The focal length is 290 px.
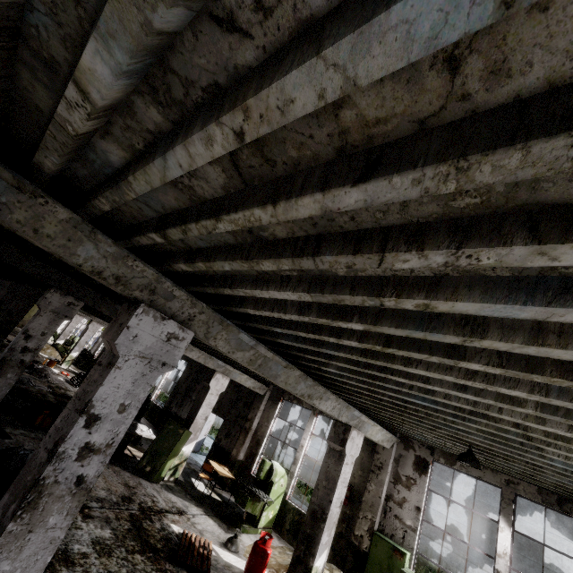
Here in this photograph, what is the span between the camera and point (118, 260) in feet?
10.7

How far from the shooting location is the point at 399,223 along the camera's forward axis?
1676 mm

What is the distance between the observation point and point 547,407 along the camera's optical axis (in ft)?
9.32

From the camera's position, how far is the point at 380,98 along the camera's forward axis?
3.76 ft

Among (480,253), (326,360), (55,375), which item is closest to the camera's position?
(480,253)

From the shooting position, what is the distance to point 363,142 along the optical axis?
1.34 metres

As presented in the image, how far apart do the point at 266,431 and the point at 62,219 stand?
11907 mm

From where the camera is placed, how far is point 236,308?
4141 millimetres

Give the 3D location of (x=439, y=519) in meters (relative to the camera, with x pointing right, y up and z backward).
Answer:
(8.07, -12.33, -15.15)

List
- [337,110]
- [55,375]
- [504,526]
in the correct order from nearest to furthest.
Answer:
[337,110] → [504,526] → [55,375]

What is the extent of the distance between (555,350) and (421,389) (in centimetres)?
246

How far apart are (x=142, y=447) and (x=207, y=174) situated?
14.1 m

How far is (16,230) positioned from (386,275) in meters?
3.41

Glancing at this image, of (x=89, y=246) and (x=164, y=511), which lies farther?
(x=164, y=511)

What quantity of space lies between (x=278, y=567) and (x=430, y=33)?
10.5 meters

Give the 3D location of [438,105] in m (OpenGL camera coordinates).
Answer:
(0.57, 0.69, -1.08)

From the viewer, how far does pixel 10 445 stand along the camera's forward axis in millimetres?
7566

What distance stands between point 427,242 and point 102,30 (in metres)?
1.78

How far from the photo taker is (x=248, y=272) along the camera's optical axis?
3.25m

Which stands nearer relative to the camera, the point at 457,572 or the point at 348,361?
the point at 348,361

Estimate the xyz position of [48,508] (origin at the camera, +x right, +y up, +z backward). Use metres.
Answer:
(-2.35, -2.20, -2.84)

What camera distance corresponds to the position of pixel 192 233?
2553 mm

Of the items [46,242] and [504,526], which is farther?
[504,526]
